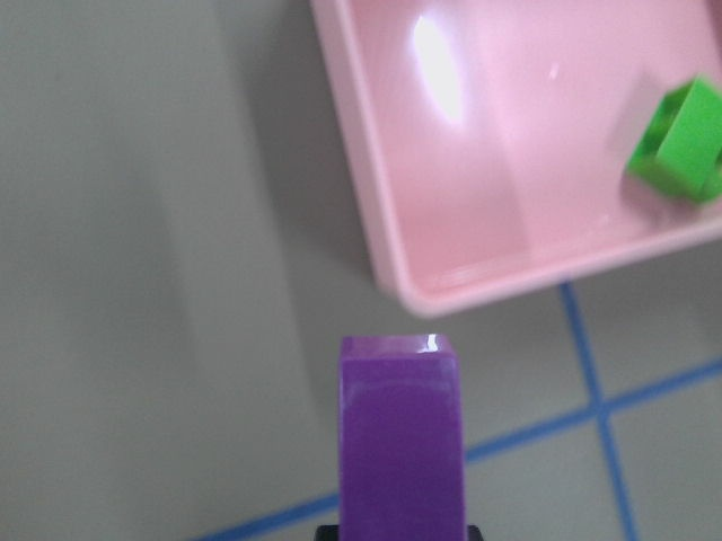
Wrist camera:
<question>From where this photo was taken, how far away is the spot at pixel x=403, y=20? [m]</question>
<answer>Roughly 0.344 m</answer>
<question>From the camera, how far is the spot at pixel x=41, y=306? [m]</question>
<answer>Roughly 0.304 m</answer>
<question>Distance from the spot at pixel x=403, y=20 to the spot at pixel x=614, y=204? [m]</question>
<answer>Roughly 0.189 m</answer>
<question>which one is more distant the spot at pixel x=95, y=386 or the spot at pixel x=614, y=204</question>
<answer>The spot at pixel x=614, y=204</answer>
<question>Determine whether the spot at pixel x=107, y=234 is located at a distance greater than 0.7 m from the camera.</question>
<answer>No</answer>
